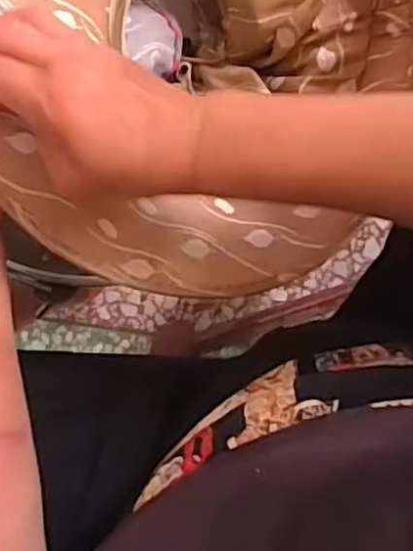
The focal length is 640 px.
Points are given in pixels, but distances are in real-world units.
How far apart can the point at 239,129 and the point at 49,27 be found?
111 mm

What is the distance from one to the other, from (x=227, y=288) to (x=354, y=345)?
0.261 feet

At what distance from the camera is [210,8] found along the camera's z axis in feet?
1.56

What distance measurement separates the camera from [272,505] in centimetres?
25.2

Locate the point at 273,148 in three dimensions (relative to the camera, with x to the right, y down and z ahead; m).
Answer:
(0.032, -0.062, 0.303)

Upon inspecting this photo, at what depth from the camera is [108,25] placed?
379 millimetres

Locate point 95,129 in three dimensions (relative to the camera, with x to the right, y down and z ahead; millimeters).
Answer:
(-53, -71, 299)

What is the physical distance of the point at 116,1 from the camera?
378 millimetres

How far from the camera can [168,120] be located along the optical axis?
1.028ft

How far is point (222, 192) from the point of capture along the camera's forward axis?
12.47 inches

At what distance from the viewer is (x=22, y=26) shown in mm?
305

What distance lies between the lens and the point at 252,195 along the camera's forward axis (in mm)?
314

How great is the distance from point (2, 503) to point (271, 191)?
8.30 inches

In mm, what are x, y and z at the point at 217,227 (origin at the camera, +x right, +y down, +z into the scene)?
(7, -33, 409)

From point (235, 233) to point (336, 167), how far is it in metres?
0.12

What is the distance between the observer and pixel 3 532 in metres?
0.36
